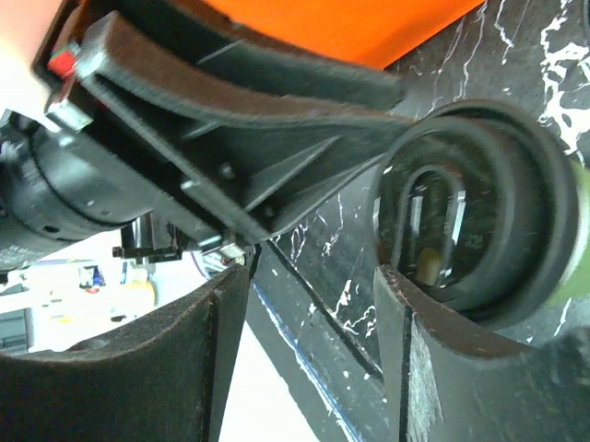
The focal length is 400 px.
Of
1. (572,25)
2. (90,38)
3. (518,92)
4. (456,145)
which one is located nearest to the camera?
(90,38)

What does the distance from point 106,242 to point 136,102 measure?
387 mm

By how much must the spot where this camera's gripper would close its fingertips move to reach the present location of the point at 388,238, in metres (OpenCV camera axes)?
(0.034, -0.012, 0.016)

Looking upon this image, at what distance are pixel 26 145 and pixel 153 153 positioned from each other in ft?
0.17

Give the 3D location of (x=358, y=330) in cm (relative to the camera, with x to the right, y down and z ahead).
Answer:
(5.9, 10.0, 36.3)

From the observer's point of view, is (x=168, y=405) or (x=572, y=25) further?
(x=572, y=25)

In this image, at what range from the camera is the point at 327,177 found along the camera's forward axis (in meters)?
0.17

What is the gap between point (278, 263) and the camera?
1.544 ft

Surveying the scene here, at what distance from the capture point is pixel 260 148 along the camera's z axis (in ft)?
0.51

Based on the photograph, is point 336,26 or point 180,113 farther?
point 336,26

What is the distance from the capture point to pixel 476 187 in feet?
0.46

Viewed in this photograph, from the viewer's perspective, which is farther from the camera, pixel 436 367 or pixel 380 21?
pixel 380 21

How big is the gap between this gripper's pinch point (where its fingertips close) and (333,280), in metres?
0.24

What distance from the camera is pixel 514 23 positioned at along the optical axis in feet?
0.77

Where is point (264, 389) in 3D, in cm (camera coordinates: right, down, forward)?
(-3.9, 21.6, 51.3)

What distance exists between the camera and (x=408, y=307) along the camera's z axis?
0.313 ft

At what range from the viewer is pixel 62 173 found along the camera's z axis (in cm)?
15.5

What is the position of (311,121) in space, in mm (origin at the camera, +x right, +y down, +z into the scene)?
(6, -36, 144)

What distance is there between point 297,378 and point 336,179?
33.5cm

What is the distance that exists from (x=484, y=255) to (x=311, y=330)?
12.24 inches

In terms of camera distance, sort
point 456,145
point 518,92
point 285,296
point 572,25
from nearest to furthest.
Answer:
point 456,145
point 572,25
point 518,92
point 285,296

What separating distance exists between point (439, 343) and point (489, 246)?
0.255 feet

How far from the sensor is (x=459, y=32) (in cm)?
26.5

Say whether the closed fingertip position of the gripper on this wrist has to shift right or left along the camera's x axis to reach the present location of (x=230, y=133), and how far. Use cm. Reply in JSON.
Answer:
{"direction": "left", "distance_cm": 2.8}

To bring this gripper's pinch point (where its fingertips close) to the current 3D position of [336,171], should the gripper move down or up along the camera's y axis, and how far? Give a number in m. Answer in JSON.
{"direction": "up", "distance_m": 0.040}

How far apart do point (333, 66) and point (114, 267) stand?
885 mm

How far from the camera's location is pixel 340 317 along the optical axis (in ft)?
1.25
